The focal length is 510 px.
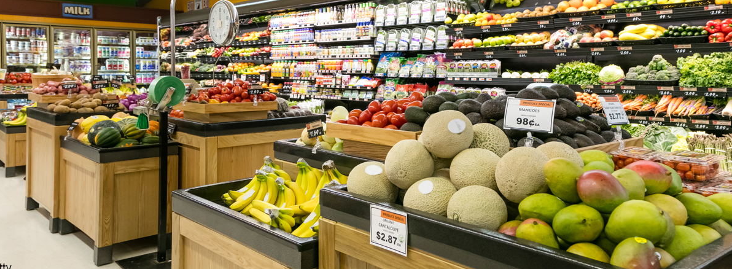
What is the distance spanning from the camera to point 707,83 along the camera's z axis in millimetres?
4074

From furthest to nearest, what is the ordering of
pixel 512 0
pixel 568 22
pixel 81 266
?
1. pixel 512 0
2. pixel 568 22
3. pixel 81 266

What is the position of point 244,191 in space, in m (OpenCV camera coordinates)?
(-0.52, 0.24, 2.19)

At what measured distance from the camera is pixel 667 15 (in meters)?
4.24

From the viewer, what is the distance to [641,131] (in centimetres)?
393

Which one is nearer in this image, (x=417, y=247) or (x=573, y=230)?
(x=573, y=230)

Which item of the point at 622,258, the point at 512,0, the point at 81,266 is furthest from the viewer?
the point at 512,0

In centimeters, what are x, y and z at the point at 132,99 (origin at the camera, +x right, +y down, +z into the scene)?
(-244, -36, 533)

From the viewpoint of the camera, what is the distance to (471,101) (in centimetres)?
211

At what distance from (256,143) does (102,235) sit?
3.90 ft

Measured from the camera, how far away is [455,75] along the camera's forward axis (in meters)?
5.83

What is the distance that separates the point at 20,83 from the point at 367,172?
7.42 m

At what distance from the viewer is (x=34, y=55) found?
9889 millimetres

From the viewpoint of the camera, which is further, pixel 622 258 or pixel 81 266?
pixel 81 266

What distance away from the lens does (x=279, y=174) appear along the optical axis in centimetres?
235

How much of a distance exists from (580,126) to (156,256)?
2.78 meters

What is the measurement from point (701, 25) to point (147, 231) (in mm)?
4980

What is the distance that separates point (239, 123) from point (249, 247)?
2.10 meters

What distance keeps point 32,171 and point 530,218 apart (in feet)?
15.2

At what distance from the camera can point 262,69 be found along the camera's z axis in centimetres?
875

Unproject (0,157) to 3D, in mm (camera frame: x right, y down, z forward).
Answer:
(-4422, 279, 6191)

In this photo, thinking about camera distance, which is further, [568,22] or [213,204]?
[568,22]

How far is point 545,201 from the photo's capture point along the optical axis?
1180mm
